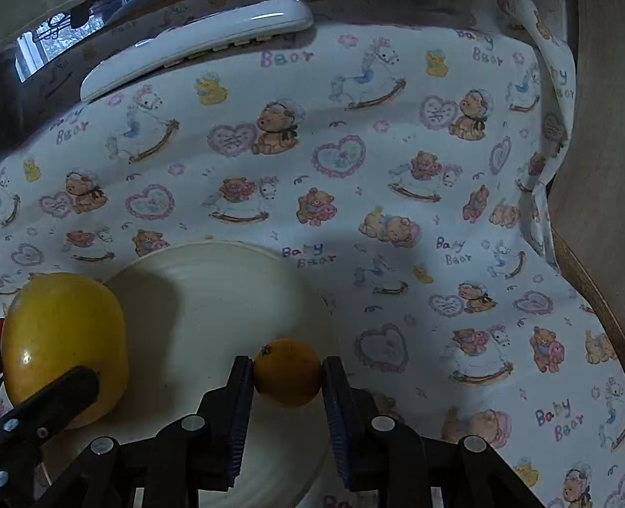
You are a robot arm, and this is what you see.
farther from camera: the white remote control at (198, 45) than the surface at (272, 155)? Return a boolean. false
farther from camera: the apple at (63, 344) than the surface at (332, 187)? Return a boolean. false
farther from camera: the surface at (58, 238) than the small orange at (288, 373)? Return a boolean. true
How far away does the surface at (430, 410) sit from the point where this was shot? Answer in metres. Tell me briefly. Looking through the camera, the surface at (430, 410) is about 0.136 metres away.
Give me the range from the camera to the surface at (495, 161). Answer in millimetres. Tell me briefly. The surface at (495, 161) sits 199 millimetres from the camera.
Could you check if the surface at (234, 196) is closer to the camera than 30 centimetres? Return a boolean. true
